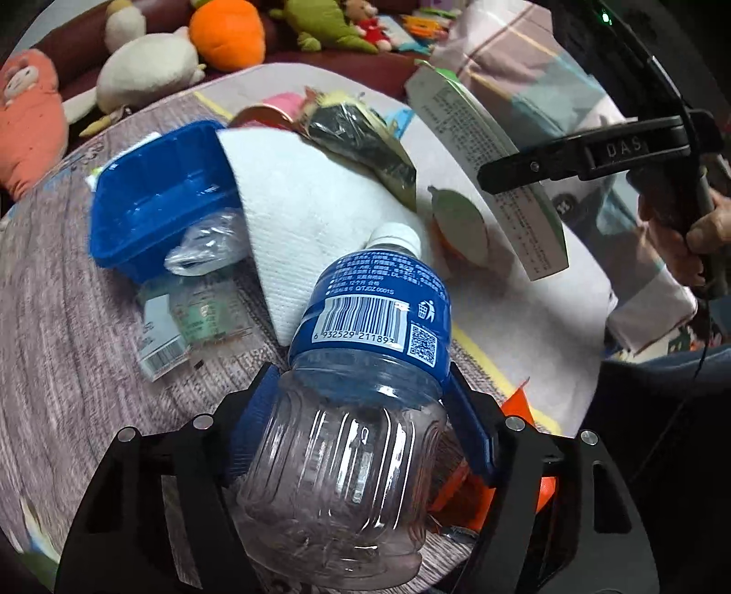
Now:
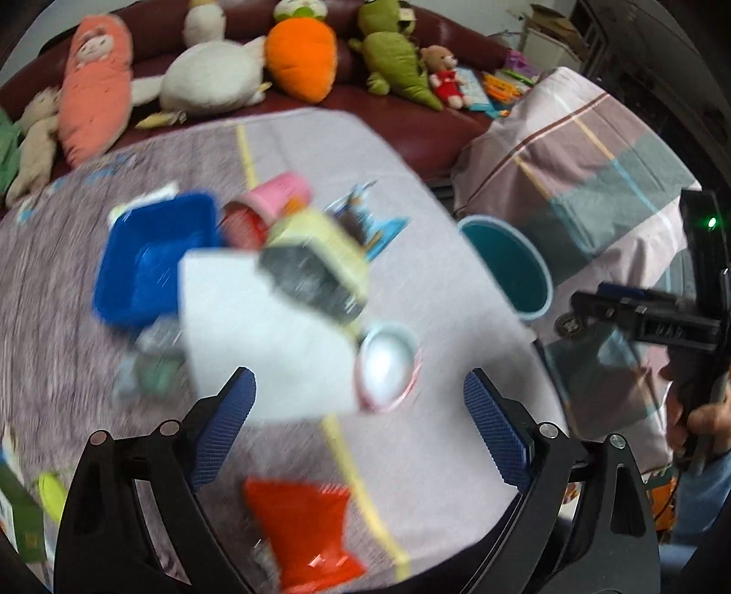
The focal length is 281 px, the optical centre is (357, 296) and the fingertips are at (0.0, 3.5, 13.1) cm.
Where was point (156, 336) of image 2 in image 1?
[193, 247]
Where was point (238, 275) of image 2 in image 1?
[287, 144]
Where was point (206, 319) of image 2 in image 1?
[265, 187]
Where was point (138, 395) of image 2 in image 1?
[183, 348]
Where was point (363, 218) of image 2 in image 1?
[375, 111]
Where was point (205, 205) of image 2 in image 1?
[203, 131]
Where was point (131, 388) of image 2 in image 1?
[171, 339]
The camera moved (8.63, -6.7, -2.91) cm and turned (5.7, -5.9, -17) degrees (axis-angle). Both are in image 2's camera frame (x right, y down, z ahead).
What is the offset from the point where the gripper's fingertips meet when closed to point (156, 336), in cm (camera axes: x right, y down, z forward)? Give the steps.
In image 1: (193, 247)
Lens distortion: too large to triangulate
Depth by eye ~ 17.4 cm
Right of the camera ~ -15.5 cm
Down from the camera ~ 3.1 cm
Offset = (right, down, depth) - fingertips = (-15.5, 3.1, 17.4) - (0.0, 3.5, 13.1) = (-15.5, -0.4, 4.3) cm
Would the fingertips close on that exact spot? no
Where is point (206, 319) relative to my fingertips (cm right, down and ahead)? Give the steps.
In image 1: (265, 187)
Lens distortion: too large to triangulate
Depth by eye ~ 16.8 cm
Right of the camera ~ -10.1 cm
Down from the camera ~ 1.5 cm
Offset = (right, down, depth) - fingertips = (-10.1, 1.5, 16.8) - (0.0, 3.5, 13.1) = (-10.1, -2.0, 3.7) cm
Would the fingertips close on that exact spot? no
